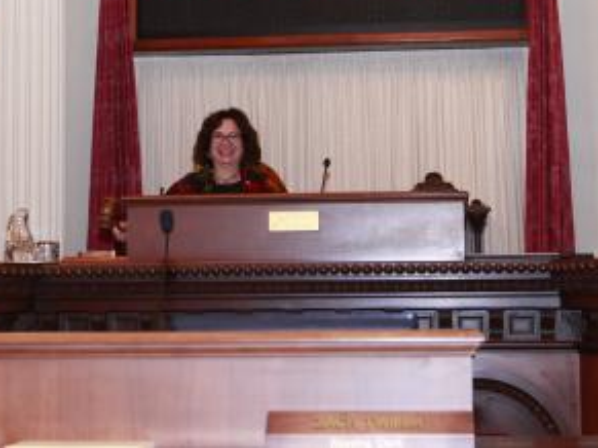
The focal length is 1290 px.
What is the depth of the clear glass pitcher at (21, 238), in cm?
563.3
